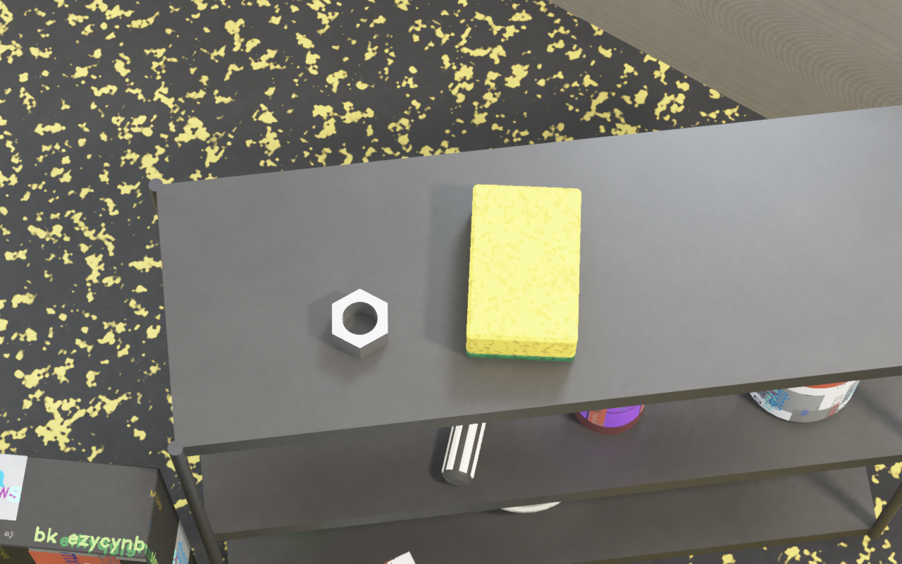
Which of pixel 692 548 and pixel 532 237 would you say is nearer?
pixel 532 237

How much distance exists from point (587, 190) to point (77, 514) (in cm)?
35.9

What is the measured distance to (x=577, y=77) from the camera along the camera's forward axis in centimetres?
172.3

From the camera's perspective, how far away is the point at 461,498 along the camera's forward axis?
54.36 inches

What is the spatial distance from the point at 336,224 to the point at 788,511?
1.582 feet

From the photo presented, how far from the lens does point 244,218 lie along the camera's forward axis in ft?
4.148

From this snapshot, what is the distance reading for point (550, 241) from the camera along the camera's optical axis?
1223mm

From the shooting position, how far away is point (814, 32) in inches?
61.62

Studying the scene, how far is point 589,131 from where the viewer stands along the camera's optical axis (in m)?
1.704

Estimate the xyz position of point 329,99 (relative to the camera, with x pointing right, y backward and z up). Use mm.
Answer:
(-99, -1714, 149)

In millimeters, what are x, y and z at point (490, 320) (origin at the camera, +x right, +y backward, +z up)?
(22, -1204, -22)

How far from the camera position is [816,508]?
5.127 feet

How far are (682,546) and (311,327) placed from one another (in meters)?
0.436

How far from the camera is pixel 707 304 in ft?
4.082

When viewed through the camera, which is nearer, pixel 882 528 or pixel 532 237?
pixel 532 237

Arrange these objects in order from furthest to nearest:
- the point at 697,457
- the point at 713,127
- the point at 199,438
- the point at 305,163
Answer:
the point at 305,163 > the point at 697,457 > the point at 713,127 > the point at 199,438

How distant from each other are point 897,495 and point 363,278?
45.5cm
